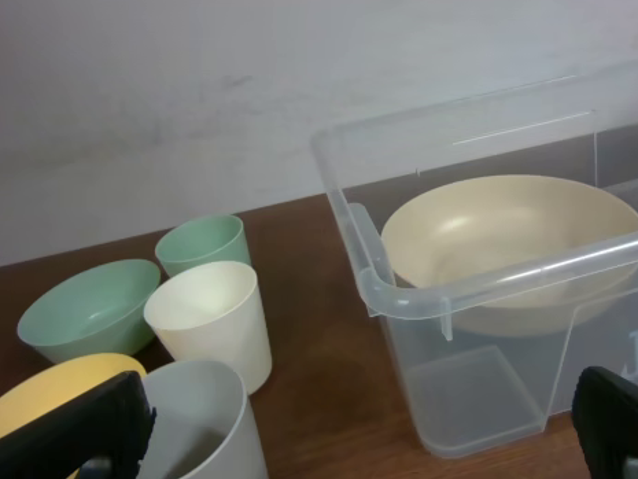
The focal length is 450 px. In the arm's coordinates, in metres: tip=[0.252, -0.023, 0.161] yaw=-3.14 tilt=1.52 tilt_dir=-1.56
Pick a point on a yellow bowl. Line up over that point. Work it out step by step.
Yellow bowl: at (70, 378)
Where the gripper would land: below the image
Offset right in the image ≈ -0.235 m
Offset up in the image ≈ 0.158 m
Image right, in the arm's axes = (cos(yaw), sin(yaw)) = (cos(-3.14), sin(-3.14)) = (-1.000, -0.002)
Image up, in the arm's axes = (-sin(yaw), cos(yaw)) = (0.002, -1.000)
Move = offset right · image right + offset up · image up = -0.235 · (-1.000, -0.002) + 0.158 · (0.002, -1.000) = (0.235, -0.158) m
Target = tip + move = (0.252, -0.023) + (0.235, -0.158) = (0.487, -0.181) m
Distance to move = √(0.235² + (-0.158)²) = 0.283 m
Lined up to begin with (within 0.02 m)? 0.283 ≥ 0.02, so no
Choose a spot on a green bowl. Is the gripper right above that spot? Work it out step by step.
Green bowl: at (83, 321)
Where the gripper would land: below the image
Offset right in the image ≈ -0.309 m
Offset up in the image ≈ 0.270 m
Image right, in the arm's axes = (cos(yaw), sin(yaw)) = (cos(-3.14), sin(-3.14)) = (-1.000, -0.002)
Image up, in the arm's axes = (-sin(yaw), cos(yaw)) = (0.002, -1.000)
Move = offset right · image right + offset up · image up = -0.309 · (-1.000, -0.002) + 0.270 · (0.002, -1.000) = (0.310, -0.269) m
Target = tip + move = (0.252, -0.023) + (0.310, -0.269) = (0.562, -0.292) m
Distance to move = √(0.310² + (-0.269)²) = 0.410 m
Lined up (within 0.02 m)? 0.410 ≥ 0.02, so no
